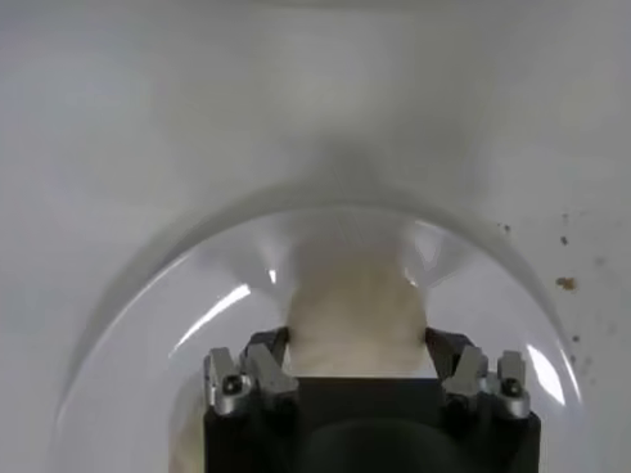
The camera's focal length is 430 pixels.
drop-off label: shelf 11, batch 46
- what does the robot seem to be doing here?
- Picking or placing a bun-like item
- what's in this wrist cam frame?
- A black and silver gripper has its jaws around a pale, rounded, bun-like item over a shiny white plate on a light surface with a few brown crumbs.
- Estimate, in the real 3D scene, the distance from the spot at column 106, row 180 to the plate at column 154, row 334. Answer in a sentence.
- Going straight from the spot at column 106, row 180 to the plate at column 154, row 334 covers 3.8 inches.
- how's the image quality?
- Soft and a bit blurry, with bright glare spots
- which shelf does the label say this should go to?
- The label says it goes to shelf 11.
- how far away is the plate at column 154, row 334 from the camera in this shot
Answer in a sentence.
- Looking through the camera, the plate at column 154, row 334 is about 9.5 inches away.
